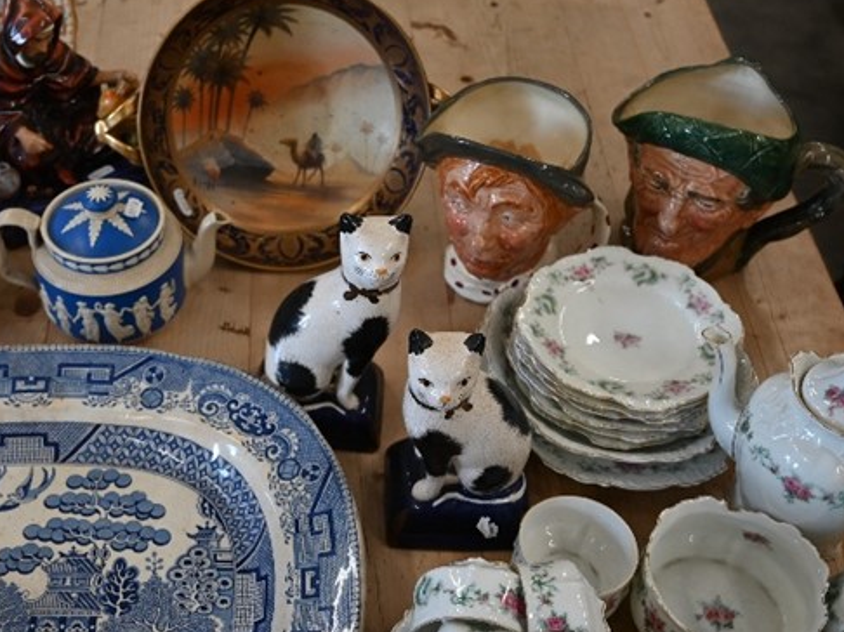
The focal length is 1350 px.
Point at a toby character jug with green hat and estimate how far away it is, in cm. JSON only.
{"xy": [719, 167], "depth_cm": 92.6}
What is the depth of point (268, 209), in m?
1.03
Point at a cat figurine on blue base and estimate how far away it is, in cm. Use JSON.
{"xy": [342, 330], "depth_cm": 86.6}
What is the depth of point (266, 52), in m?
1.02
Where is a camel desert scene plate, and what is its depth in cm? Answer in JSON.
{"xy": [283, 117], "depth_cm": 103.5}
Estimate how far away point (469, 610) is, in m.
0.74
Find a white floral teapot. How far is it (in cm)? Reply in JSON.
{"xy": [825, 443], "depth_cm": 80.5}
